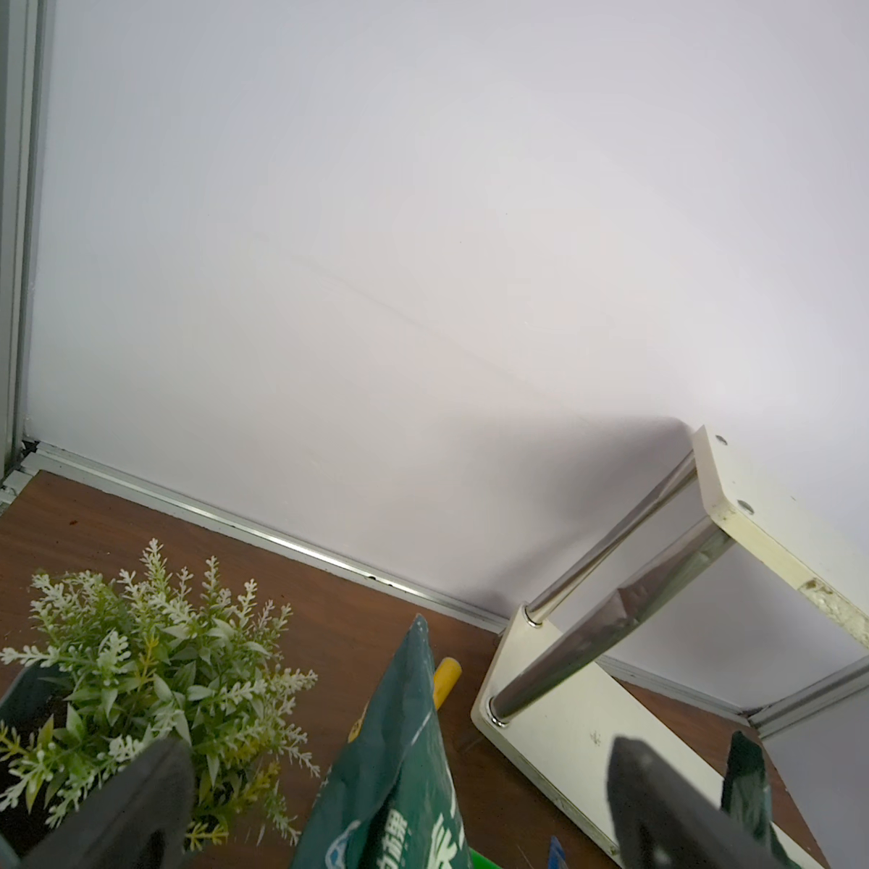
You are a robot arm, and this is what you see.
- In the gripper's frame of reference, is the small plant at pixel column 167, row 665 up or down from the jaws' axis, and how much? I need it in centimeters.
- 10.4 cm down
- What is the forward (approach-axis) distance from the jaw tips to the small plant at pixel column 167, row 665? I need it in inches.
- 4.3 in
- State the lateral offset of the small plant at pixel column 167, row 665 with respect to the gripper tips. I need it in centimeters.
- 11.0 cm left
